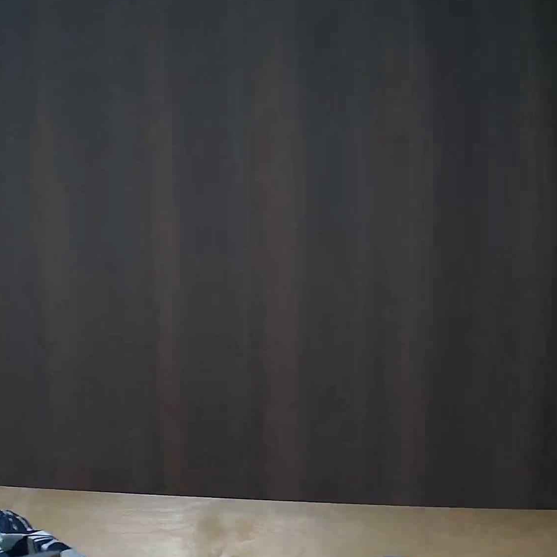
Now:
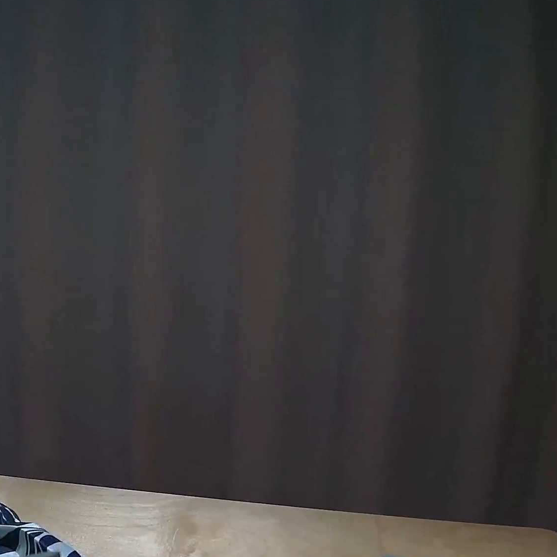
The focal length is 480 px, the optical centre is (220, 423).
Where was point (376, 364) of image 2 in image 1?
[410, 350]
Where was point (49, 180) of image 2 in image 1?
[62, 192]
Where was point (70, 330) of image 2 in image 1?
[94, 341]
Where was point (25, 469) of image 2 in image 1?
[58, 483]
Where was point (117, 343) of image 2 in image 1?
[141, 350]
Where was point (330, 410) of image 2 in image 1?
[364, 403]
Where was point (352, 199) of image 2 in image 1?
[370, 182]
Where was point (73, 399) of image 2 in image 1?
[101, 410]
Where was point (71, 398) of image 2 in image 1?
[99, 409]
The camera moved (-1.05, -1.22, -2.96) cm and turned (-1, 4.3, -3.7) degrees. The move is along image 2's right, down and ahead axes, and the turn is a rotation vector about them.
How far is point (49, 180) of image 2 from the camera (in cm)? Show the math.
Match in image 1: (62, 192)
Lens distortion: too large to triangulate
Depth by eye ≈ 93.9 cm
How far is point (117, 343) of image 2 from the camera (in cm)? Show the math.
Match in image 1: (141, 350)
Lens distortion: small
Without the rotation = (141, 350) rotated by (1, -4.3, 3.7) degrees = (108, 334)
Disparity in x = 108 - 117 = -9 px, too small to triangulate
Depth by eye ≈ 100.8 cm
